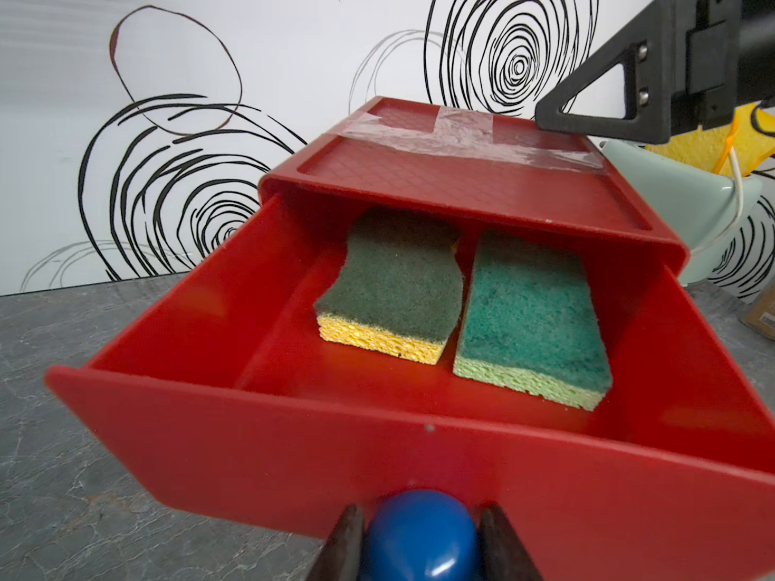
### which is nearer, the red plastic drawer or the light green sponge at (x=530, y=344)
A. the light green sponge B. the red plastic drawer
B

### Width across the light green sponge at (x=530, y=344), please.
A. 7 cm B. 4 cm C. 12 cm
A

